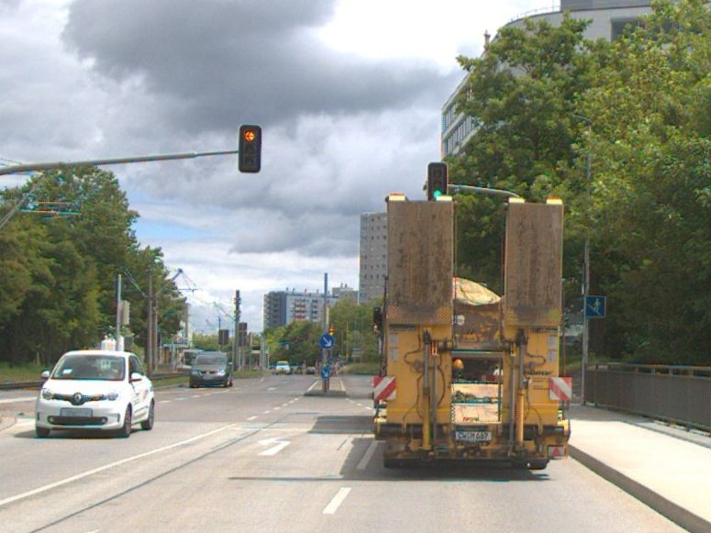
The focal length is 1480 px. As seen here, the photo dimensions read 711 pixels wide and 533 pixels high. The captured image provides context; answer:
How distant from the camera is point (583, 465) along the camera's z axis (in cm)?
2149

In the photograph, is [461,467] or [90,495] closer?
[90,495]

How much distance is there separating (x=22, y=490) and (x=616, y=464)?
25.1 ft

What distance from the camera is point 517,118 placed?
55.7 meters

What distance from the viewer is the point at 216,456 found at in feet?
75.7

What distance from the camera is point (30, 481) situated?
1880 centimetres

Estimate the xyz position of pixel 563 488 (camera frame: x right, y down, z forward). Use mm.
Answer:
(2509, 2559, 17678)

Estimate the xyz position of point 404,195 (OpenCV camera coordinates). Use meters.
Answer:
(0.62, -0.84, 18.71)

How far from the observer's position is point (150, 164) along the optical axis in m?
34.8

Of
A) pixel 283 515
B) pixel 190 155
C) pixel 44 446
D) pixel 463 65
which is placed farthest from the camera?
pixel 463 65

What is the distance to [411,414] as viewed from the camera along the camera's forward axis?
61.4 ft

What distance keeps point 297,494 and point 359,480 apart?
2.21 metres

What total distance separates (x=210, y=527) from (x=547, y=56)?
43129 millimetres

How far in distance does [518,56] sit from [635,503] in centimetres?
4010

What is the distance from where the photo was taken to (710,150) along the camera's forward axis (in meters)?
34.0

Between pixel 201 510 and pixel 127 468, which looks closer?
pixel 201 510

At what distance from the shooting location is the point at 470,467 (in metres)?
21.1

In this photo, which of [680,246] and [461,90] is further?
[461,90]

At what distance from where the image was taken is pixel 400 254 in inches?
731

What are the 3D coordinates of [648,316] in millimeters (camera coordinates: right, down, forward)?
(7863, 1255, 39412)

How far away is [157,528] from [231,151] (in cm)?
2164

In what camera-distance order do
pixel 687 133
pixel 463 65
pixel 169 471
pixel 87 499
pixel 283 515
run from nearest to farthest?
1. pixel 283 515
2. pixel 87 499
3. pixel 169 471
4. pixel 687 133
5. pixel 463 65

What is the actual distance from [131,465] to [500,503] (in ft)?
23.2
